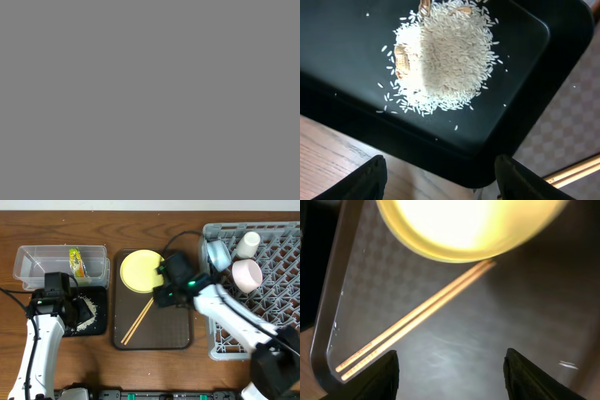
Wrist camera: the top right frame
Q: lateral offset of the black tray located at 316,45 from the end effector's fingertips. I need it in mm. I'd say 118 millimetres to the left.
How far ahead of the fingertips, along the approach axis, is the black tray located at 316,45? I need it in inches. That'd be 4.2 inches.
